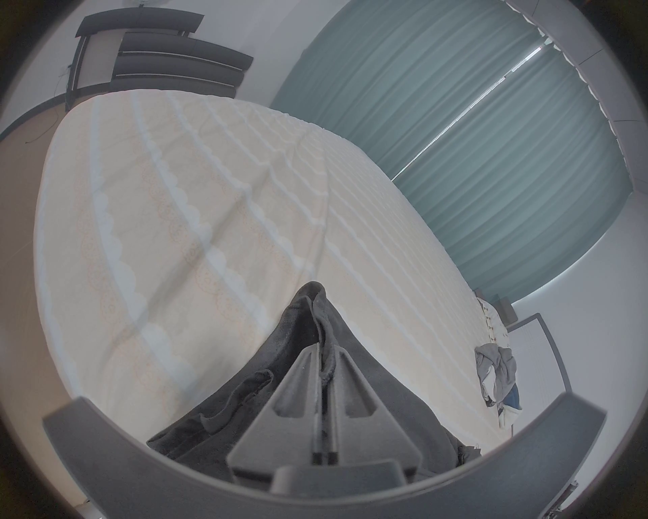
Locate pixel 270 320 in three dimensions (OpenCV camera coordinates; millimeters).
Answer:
(-46, 53, 146)

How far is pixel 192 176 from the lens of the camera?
0.164 meters

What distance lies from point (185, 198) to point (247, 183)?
8.4cm

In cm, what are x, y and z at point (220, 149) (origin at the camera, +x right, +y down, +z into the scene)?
(-15.9, -17.1, 22.2)

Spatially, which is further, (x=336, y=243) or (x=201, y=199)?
(x=336, y=243)

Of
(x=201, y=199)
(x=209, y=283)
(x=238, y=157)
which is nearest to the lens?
(x=209, y=283)

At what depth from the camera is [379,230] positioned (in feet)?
1.337

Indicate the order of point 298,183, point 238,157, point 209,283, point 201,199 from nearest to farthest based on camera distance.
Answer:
point 209,283 → point 201,199 → point 238,157 → point 298,183

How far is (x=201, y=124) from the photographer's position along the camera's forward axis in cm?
22.2

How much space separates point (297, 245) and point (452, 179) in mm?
1548

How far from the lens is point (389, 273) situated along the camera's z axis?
1.077 ft

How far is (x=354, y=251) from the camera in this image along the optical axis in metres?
0.290

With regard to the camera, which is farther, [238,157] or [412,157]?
[412,157]

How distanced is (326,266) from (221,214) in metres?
0.139

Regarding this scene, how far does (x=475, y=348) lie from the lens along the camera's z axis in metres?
0.483

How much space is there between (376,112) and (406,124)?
0.901 feet

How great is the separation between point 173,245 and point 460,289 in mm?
1077

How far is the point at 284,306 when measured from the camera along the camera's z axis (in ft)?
0.529

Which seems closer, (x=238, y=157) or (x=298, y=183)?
(x=238, y=157)

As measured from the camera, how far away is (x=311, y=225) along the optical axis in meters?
0.251

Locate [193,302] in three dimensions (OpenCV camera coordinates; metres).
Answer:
(-0.098, 0.033, 0.114)

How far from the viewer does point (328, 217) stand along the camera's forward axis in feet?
0.965

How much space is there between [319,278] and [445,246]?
1.634m
